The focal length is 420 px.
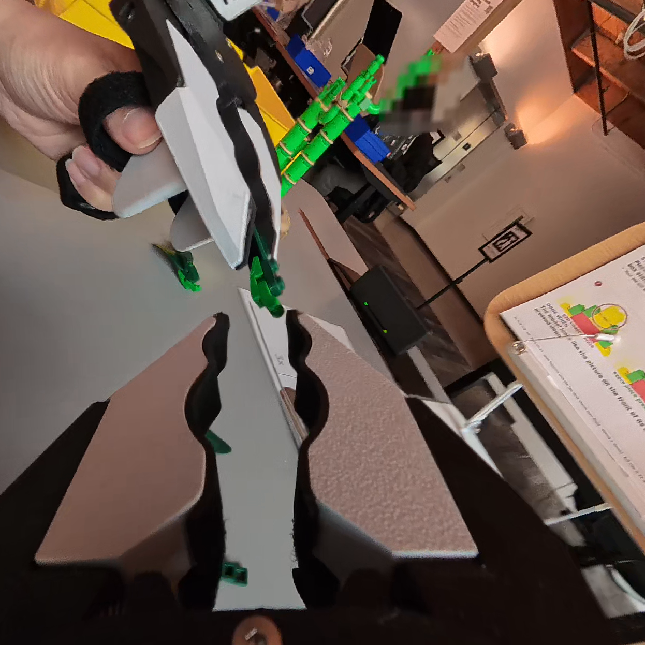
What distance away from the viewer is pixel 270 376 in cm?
34.3

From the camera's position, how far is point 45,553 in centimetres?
5.6

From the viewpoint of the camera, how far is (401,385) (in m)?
0.573

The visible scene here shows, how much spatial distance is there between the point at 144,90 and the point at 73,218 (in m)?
0.158

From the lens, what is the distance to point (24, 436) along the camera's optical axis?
0.534 ft

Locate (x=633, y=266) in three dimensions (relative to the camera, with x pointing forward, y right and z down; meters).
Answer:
(0.511, 0.328, -0.056)

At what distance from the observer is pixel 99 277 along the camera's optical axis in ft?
0.856

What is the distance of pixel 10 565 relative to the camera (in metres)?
0.053

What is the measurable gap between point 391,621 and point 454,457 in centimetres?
3.7

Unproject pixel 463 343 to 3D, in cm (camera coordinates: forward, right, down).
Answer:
(512.2, 156.6, 27.9)

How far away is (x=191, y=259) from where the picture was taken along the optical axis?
13.61 inches

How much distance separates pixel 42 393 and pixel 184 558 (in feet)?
0.528

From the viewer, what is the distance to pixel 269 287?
0.468 ft

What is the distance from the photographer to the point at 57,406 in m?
0.183

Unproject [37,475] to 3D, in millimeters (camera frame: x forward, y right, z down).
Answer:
(68, -53, 28)
